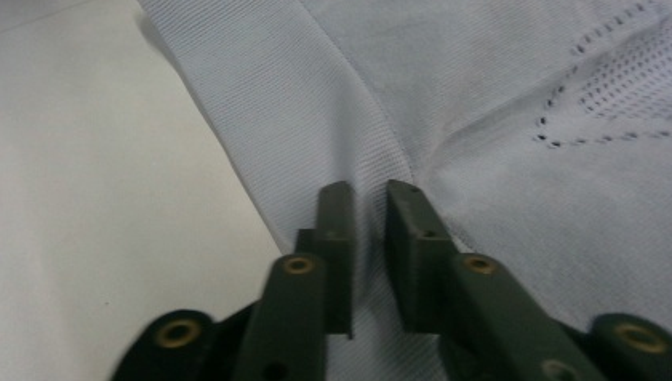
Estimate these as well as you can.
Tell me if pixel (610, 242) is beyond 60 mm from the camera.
yes
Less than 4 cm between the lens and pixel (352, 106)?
no
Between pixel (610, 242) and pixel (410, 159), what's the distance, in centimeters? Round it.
Around 6 cm, point to point.
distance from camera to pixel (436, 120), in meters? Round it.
Approximately 0.10 m.
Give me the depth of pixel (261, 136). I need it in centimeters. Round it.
Somewhere near 11 cm.
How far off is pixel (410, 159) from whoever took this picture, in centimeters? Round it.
It's 10 cm away.
